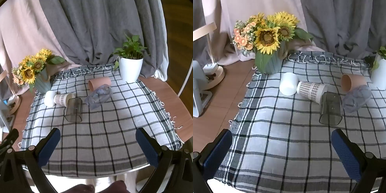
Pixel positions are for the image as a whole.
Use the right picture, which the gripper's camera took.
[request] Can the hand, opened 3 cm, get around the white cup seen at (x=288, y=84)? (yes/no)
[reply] no
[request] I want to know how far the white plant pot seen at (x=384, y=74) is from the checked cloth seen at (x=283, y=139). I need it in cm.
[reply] 50.4 cm
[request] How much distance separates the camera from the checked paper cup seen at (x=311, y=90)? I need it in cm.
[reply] 38.1 cm
